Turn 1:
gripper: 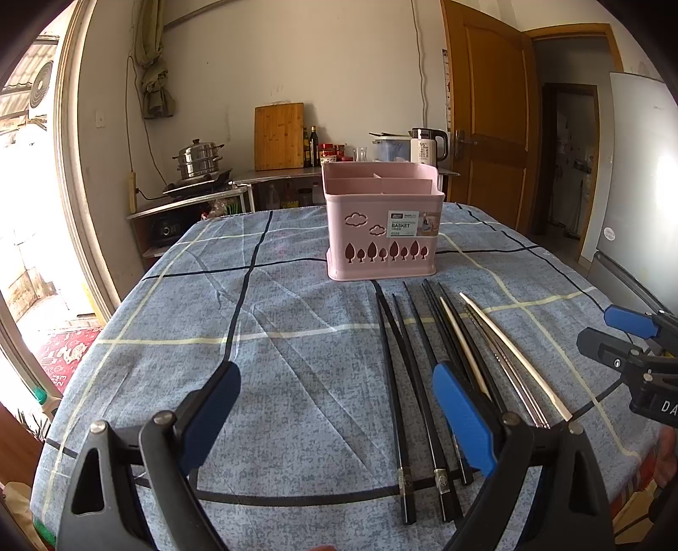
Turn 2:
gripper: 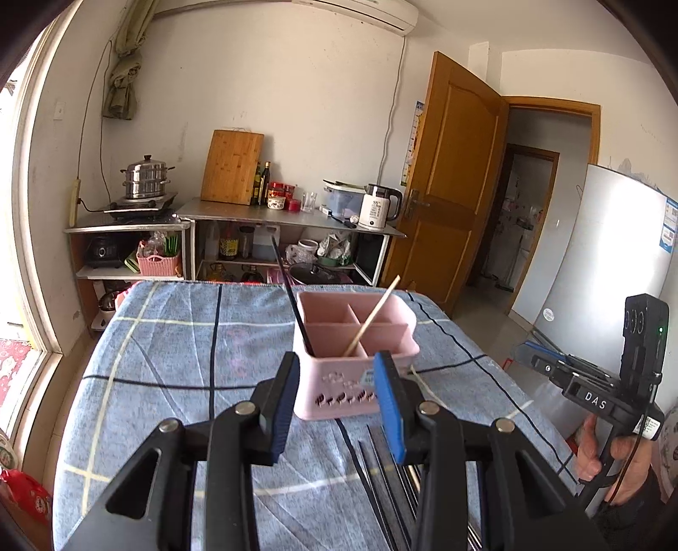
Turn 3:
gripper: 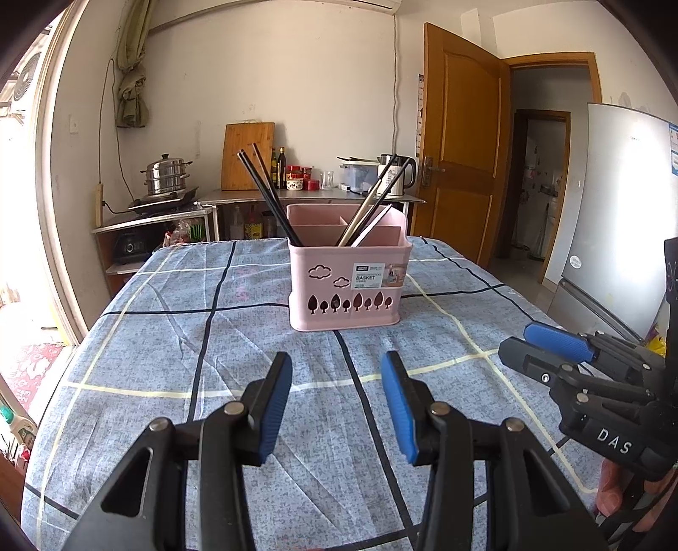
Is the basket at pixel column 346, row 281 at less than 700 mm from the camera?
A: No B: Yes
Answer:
B: Yes
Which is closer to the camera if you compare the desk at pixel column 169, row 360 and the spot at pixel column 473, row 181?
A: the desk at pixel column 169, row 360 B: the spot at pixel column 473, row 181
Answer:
A: the desk at pixel column 169, row 360
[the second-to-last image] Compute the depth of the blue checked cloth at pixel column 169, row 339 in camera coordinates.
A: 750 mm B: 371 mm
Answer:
B: 371 mm
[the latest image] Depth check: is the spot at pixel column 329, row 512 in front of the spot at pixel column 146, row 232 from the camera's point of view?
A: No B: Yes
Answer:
B: Yes
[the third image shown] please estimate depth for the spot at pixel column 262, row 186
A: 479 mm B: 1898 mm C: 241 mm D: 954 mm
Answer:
C: 241 mm
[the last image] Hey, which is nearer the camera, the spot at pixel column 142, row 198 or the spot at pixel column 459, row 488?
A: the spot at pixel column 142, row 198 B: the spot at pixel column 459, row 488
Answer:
B: the spot at pixel column 459, row 488
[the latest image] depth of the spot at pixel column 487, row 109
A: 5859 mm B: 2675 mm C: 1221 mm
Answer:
C: 1221 mm
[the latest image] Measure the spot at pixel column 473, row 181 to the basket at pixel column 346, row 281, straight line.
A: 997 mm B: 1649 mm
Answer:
B: 1649 mm
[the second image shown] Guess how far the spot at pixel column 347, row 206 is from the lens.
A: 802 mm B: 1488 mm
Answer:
B: 1488 mm
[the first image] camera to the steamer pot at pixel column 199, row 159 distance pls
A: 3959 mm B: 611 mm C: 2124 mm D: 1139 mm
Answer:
D: 1139 mm
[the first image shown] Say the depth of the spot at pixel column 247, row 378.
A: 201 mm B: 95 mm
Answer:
A: 201 mm
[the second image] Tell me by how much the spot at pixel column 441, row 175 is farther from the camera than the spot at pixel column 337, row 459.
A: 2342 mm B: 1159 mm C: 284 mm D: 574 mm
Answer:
B: 1159 mm
